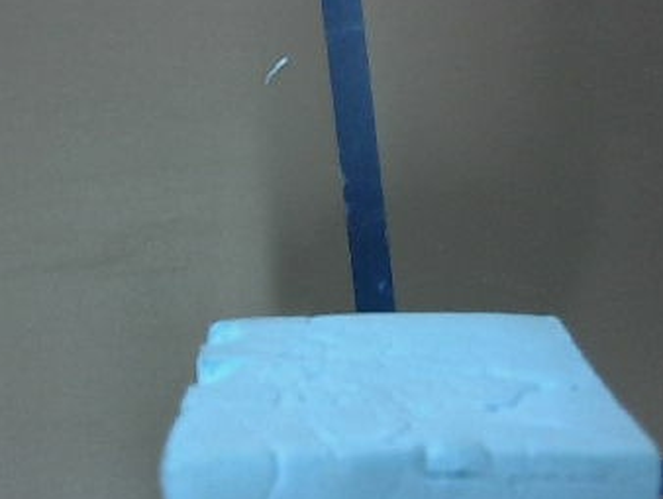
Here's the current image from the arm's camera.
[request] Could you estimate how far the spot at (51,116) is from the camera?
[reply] 22.7 centimeters
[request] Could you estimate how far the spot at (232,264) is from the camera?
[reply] 23.3 centimeters
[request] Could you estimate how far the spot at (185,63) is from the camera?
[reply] 22.5 centimeters
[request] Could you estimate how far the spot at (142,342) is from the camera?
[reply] 23.6 centimeters
